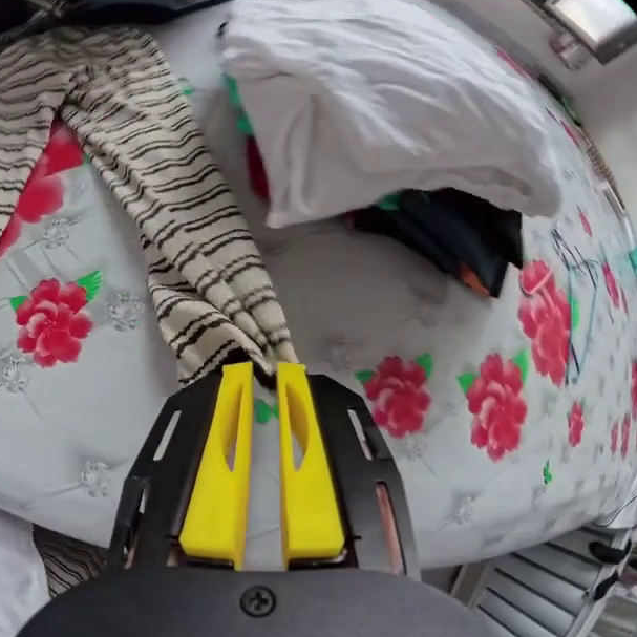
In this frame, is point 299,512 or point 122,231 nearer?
point 299,512

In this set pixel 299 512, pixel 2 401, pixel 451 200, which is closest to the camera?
pixel 299 512

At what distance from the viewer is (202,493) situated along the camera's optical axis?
0.190 feet

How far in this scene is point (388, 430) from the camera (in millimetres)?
258

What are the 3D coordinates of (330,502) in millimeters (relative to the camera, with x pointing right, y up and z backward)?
(5, -43, -62)

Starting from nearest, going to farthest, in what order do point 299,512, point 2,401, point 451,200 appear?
point 299,512, point 2,401, point 451,200

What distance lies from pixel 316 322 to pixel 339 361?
3.8cm

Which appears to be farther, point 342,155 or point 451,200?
point 451,200

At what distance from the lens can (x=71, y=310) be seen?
17.6 centimetres

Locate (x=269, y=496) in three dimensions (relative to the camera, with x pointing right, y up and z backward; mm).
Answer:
(-33, -139, -200)

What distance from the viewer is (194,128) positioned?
0.24 m

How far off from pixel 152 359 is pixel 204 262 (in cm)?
8.2

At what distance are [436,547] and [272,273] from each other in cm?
33.6

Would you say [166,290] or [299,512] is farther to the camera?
[166,290]

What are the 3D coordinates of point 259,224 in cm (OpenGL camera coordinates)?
(-4.8, 8.4, -25.2)

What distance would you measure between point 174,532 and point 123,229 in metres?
0.24

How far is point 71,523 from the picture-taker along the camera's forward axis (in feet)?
0.45

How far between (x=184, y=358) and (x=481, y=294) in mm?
335

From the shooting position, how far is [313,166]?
6.89 inches

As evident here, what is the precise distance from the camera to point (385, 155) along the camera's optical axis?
16.0cm

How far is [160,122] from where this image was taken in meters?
0.23

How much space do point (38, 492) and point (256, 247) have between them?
0.927 ft

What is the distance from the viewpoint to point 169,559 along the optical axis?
0.136 ft
